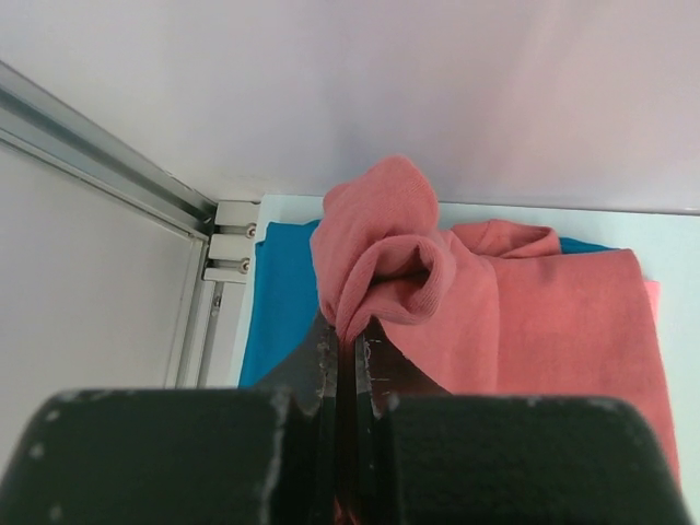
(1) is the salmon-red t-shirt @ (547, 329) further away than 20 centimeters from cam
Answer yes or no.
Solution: yes
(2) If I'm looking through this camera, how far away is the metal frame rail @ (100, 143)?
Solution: approximately 26.1 centimeters
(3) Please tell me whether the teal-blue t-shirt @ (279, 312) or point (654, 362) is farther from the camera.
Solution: the teal-blue t-shirt @ (279, 312)
